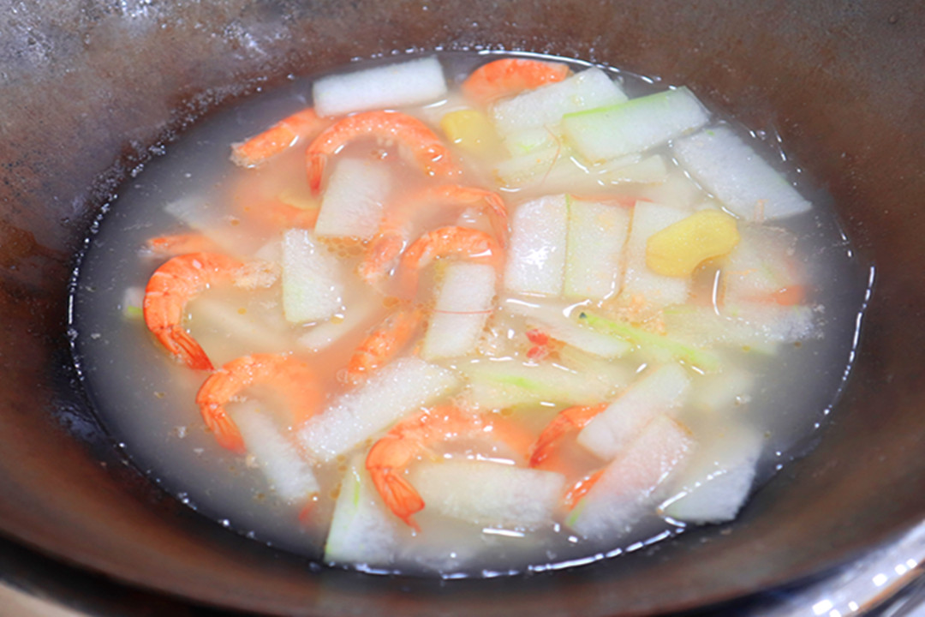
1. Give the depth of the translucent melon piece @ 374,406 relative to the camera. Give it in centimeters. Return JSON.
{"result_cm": 31.8}
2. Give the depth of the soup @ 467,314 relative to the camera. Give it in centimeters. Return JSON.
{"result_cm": 33.5}
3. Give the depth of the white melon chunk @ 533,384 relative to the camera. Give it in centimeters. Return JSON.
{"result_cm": 32.1}
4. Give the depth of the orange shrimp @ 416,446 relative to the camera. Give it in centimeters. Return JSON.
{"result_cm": 31.1}
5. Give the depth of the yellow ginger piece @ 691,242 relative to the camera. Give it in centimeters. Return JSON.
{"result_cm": 33.9}
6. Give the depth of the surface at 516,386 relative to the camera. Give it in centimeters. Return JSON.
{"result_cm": 32.1}
